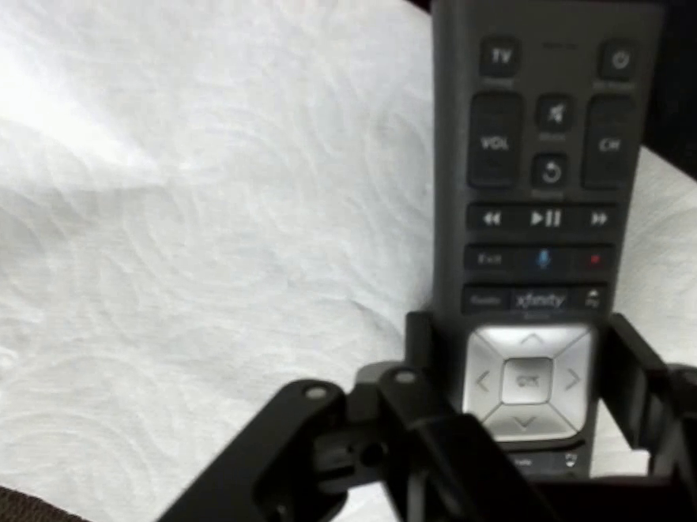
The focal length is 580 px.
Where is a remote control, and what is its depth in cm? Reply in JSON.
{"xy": [544, 61], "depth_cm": 13.3}
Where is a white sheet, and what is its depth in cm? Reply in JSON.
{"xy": [164, 196], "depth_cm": 15.3}
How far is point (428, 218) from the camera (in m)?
0.159
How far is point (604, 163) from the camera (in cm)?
14.2
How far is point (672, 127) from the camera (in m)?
0.177
